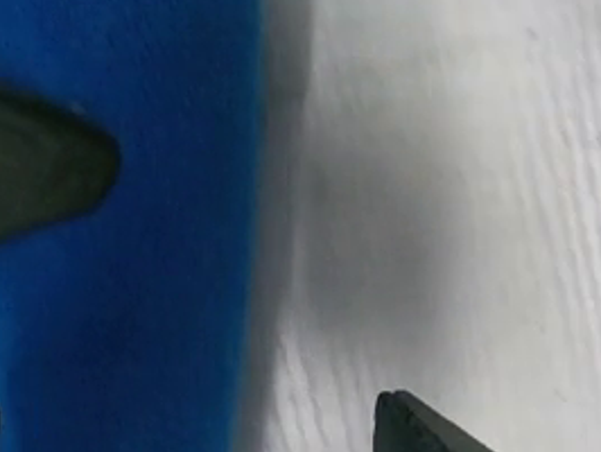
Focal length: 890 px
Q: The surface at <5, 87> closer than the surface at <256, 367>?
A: yes
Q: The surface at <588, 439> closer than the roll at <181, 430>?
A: no
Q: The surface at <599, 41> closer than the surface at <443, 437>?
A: no
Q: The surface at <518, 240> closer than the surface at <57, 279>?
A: no
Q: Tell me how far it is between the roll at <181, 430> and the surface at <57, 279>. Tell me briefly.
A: Straight line: 4.0 cm.
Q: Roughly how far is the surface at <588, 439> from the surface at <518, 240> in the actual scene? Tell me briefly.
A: They're about 4.8 cm apart.
